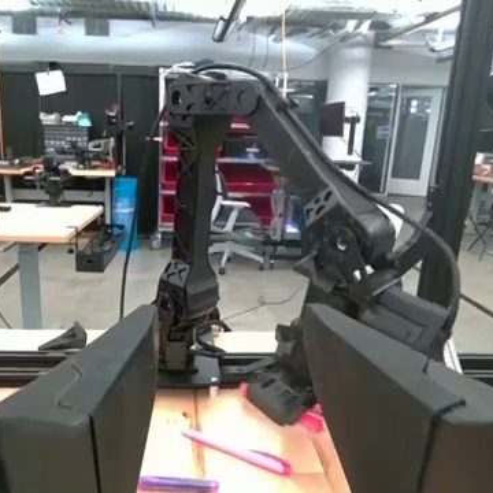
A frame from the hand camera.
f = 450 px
Q1. Estimate the straight-line distance from the gripper tips to the pink-red marker at (266,460). A rough figure will do.
A1. 44 centimeters

